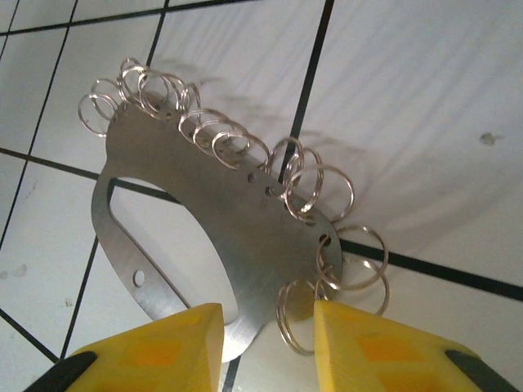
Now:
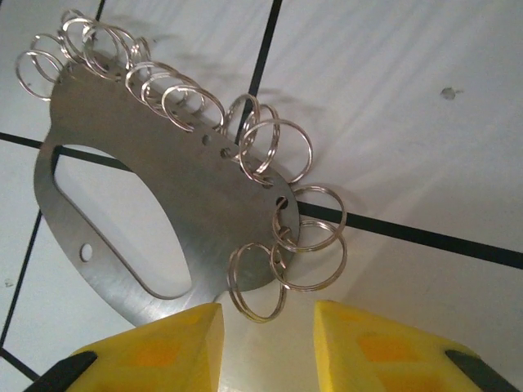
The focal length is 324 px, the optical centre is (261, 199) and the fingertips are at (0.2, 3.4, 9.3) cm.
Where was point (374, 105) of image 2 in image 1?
[414, 148]
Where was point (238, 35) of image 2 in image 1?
[280, 78]
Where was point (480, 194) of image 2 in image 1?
[521, 238]
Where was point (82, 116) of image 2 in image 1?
[135, 151]
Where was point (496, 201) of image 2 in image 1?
out of view
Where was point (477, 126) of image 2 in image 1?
[516, 171]
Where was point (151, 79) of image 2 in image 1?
[203, 125]
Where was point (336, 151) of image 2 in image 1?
[377, 192]
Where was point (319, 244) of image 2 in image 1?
[363, 282]
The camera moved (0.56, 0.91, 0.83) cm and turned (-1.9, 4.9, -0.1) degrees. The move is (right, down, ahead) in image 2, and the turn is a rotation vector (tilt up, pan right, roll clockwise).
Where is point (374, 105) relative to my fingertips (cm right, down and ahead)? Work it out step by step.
Match in image 1: (414, 148)
Lens distortion: small
With the camera's turn undone = (414, 148) rotated by (1.9, -4.9, 0.1) degrees = (382, 139)
Shift in y = 139 − 105 = 34 px
Pixels from centre = 139 − 199 = -60 px
Depth = (focal length × move down − pixels from centre × move ahead) ÷ shift = (324 × 0.91 − (-60) × 0.83) ÷ 34 = (294.84 − (-49.8)) ÷ 34 = 344.64 ÷ 34 = 10.1 cm
Right of the camera = (x − centre x) × depth ÷ focal length = (374 − 261) × 10.1 ÷ 324 = 3.5 cm
Down from the camera = (y − centre y) × depth ÷ focal length = (105 − 199) × 10.1 ÷ 324 = -2.9 cm
Offset = (right, down, depth) − fingertips = (3.5, -2.9, 10.1) − (0.2, 3.4, 9.3) = (3.3, -6.3, 0.8) cm
Between the fingers? no
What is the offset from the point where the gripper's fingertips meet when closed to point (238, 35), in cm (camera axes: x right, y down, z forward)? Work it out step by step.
Match in image 1: (280, 78)
Lens distortion: small
With the camera's turn undone = (280, 78) rotated by (1.9, -4.9, 0.1) degrees = (253, 66)
Shift in y = 66 − 35 = 31 px
Pixels from centre = 66 − 199 = -133 px
Depth = (focal length × move down − pixels from centre × move ahead) ÷ shift = (324 × 0.91 − (-133) × 0.83) ÷ 31 = (294.84 − (-110.39)) ÷ 31 = 405.23 ÷ 31 = 13.1 cm
Right of the camera = (x − centre x) × depth ÷ focal length = (238 − 261) × 13.1 ÷ 324 = -0.9 cm
Down from the camera = (y − centre y) × depth ÷ focal length = (35 − 199) × 13.1 ÷ 324 = -6.6 cm
Offset = (right, down, depth) − fingertips = (-0.9, -6.6, 13.1) − (0.2, 3.4, 9.3) = (-1.1, -10.0, 3.8) cm
Between the fingers? no
